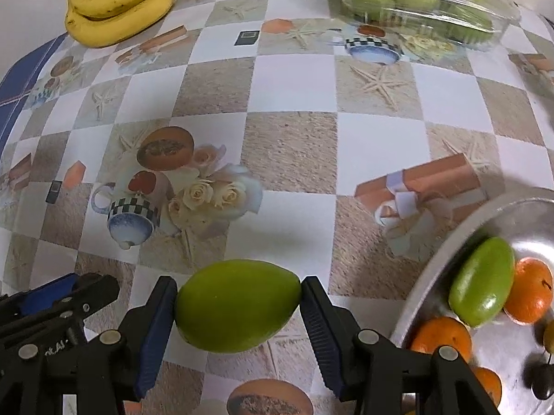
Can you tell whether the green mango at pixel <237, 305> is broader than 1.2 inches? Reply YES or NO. YES.
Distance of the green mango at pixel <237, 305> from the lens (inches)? 3.9 inches.
